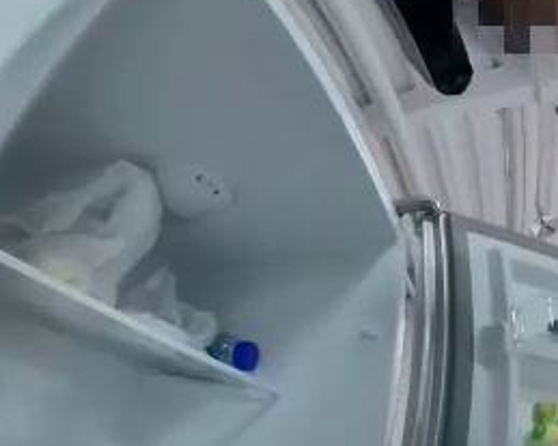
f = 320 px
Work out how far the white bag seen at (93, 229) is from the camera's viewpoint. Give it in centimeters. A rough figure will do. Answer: 32
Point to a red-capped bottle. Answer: can't see any red-capped bottle
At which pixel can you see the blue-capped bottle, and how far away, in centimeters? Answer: (235, 354), 40 cm
